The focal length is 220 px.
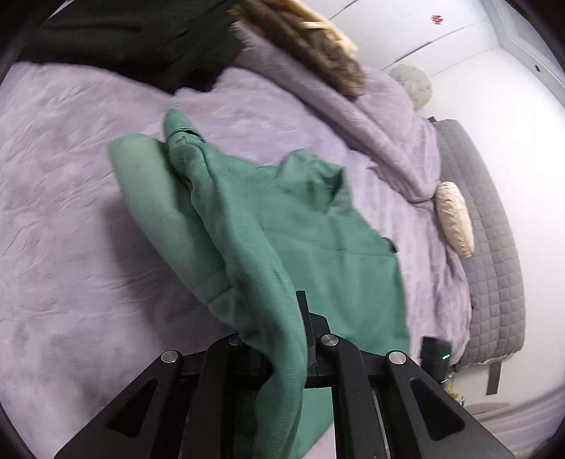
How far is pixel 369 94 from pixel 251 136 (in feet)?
1.644

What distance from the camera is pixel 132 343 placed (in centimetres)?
12.3

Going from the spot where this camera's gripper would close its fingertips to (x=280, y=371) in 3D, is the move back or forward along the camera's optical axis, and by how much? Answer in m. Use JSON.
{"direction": "back", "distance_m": 0.070}

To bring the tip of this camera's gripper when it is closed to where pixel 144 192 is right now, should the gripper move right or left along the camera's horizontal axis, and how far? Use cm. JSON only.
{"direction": "left", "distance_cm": 7.1}

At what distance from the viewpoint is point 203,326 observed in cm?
16.3

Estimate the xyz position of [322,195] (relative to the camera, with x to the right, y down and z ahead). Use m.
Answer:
(0.060, -0.067, 0.328)

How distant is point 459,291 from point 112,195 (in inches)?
39.09

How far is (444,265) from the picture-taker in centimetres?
67.6

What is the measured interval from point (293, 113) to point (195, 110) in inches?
8.48

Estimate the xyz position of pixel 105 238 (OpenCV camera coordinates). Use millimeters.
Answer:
(-141, 0, 129)

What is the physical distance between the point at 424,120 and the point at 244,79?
847 mm

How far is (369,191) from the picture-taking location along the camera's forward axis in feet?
1.577

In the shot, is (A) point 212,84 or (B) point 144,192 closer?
(B) point 144,192

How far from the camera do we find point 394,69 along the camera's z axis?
1.265m

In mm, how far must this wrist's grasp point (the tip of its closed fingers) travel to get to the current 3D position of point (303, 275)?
103

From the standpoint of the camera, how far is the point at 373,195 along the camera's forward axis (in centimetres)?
49.4

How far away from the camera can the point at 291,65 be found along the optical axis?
32.9 cm

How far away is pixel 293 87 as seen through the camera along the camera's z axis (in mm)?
367

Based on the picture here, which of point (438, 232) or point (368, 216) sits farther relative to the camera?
point (438, 232)

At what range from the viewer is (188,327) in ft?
0.509

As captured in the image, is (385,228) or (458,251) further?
(458,251)

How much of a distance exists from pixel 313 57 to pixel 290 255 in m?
0.382

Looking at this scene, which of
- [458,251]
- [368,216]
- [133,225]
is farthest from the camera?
[458,251]

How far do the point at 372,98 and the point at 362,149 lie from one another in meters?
0.200

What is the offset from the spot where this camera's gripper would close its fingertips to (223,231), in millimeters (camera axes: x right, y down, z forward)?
(-21, -37, -55)

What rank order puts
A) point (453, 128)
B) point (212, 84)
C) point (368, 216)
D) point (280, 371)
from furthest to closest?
1. point (453, 128)
2. point (368, 216)
3. point (212, 84)
4. point (280, 371)

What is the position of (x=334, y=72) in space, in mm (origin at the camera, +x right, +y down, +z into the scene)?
(102, -339, 340)
